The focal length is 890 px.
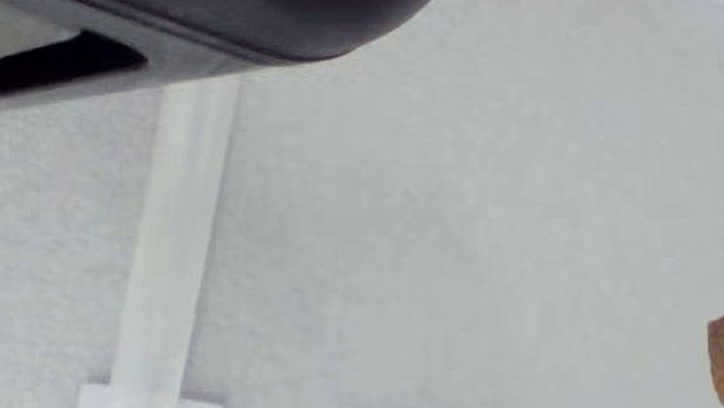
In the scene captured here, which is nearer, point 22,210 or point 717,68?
point 22,210

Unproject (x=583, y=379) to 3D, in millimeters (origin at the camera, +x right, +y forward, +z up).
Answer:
(145, 571, -115)

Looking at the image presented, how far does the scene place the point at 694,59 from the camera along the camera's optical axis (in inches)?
23.40

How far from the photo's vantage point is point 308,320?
52.6cm

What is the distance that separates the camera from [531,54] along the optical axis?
56.5 cm

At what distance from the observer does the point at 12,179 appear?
1.619 ft

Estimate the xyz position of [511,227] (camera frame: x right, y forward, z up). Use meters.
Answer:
(0.093, 0.557, -0.014)

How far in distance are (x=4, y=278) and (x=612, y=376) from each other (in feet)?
1.215

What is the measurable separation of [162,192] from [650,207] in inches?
12.19

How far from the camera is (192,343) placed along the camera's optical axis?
0.511 meters

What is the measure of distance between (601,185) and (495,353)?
13.0cm

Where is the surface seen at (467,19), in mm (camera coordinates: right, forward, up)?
(64, 555, 111)

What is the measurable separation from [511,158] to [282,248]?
0.153 m

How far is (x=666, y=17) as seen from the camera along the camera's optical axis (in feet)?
1.938

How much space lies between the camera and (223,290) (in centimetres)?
51.6

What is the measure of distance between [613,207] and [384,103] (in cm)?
16.6

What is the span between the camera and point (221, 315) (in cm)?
51.5

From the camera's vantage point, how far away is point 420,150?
0.545 meters

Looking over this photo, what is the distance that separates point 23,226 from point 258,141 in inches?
5.14
